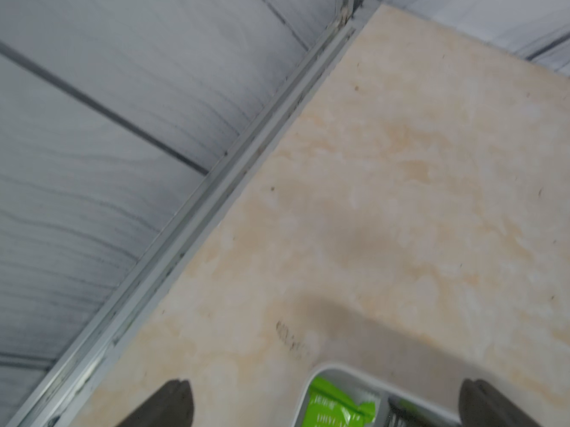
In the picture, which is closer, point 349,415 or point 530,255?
point 349,415

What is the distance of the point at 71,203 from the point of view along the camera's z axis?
246 mm

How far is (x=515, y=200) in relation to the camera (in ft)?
0.916

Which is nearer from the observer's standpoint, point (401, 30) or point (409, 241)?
point (409, 241)

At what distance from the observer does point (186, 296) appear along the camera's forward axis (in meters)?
0.274

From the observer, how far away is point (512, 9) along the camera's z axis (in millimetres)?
332

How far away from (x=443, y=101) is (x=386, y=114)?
0.075 meters

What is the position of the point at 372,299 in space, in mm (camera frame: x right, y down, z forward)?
(82, 75, 256)

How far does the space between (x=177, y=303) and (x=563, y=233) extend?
381 mm

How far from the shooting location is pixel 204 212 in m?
0.311

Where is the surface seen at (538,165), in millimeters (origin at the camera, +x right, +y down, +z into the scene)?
(282, -50, 293)

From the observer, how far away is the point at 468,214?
0.914 feet

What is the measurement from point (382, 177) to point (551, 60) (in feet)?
0.924

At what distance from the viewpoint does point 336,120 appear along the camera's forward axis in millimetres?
343

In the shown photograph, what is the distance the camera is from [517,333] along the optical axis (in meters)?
0.231

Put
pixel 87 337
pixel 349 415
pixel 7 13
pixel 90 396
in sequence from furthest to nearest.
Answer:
pixel 87 337 → pixel 90 396 → pixel 349 415 → pixel 7 13

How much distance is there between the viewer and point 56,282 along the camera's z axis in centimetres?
26.4

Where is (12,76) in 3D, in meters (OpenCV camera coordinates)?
(-0.158, -0.075, 0.187)

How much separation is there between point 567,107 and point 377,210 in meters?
0.278

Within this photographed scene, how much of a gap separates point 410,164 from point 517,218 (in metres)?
0.118

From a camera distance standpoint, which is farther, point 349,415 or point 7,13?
point 349,415

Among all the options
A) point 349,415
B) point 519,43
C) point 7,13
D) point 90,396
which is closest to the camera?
point 7,13

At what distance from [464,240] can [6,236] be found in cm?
37.6
